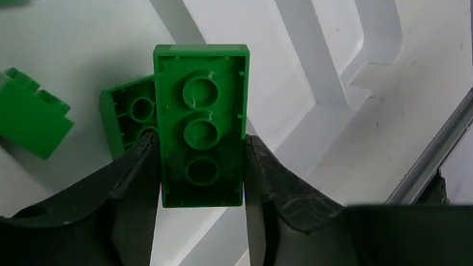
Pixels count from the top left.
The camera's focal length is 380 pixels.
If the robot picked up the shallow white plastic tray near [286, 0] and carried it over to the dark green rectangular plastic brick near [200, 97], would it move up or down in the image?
down
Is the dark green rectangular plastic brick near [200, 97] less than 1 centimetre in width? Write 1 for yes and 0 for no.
0
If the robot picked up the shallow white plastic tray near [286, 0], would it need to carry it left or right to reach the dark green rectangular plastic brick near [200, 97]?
left
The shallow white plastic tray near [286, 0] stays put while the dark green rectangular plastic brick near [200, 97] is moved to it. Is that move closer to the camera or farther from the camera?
farther
